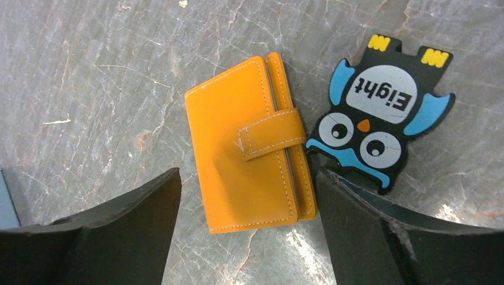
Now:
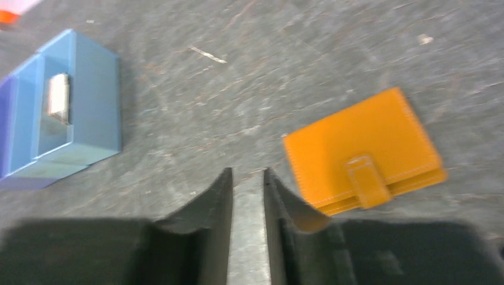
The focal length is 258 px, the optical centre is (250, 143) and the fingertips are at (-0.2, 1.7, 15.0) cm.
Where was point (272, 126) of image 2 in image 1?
[119, 152]
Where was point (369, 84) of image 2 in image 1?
[165, 66]
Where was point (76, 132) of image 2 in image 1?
out of view
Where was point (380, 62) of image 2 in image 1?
[164, 43]
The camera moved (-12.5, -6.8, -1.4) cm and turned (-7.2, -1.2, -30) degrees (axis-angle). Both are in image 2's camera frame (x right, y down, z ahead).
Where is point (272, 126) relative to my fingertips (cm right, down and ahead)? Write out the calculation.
In image 1: (119, 152)
Lens distortion: small
Without the rotation = (119, 152) rotated by (7.2, 1.2, 30) degrees = (144, 55)
Shift in x = 144 - 272 = -128 px
Pixels from centre = 144 - 250 = -106 px
Depth = (focal length · move right - pixels from centre · move ahead) / shift = (258 · (-12.5) - (-106) · (-1.4)) / (-128) = (-3225 - 148.4) / (-128) = -3373.4 / (-128) = 26.4 cm
Right of the camera = (x - centre x) · depth / focal length = (272 - 250) · 26.4 / 258 = 2.3 cm
Down from the camera = (y - centre y) · depth / focal length = (126 - 143) · 26.4 / 258 = -1.7 cm
Offset = (right, down, depth) - fingertips = (2.3, -1.7, 26.4) - (-0.2, 1.7, 15.0) = (2.5, -3.4, 11.4) cm
Would closing now pinch that exact spot? no
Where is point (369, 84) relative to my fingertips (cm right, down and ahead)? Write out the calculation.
In image 1: (165, 66)
Lens distortion: small
Without the rotation = (165, 66) rotated by (7.2, 1.2, 30) degrees = (227, -2)
Shift in x = 227 - 369 = -142 px
Pixels from centre = 227 - 250 = -23 px
Depth = (focal length · move right - pixels from centre · move ahead) / shift = (258 · (-12.5) - (-23) · (-1.4)) / (-142) = (-3225 - 32.2) / (-142) = -3257.2 / (-142) = 22.9 cm
Right of the camera = (x - centre x) · depth / focal length = (369 - 250) · 22.9 / 258 = 10.6 cm
Down from the camera = (y - centre y) · depth / focal length = (84 - 143) · 22.9 / 258 = -5.2 cm
Offset = (right, down, depth) - fingertips = (10.6, -5.2, 22.9) - (-0.2, 1.7, 15.0) = (10.8, -6.9, 7.9) cm
Would closing now pinch that exact spot? no
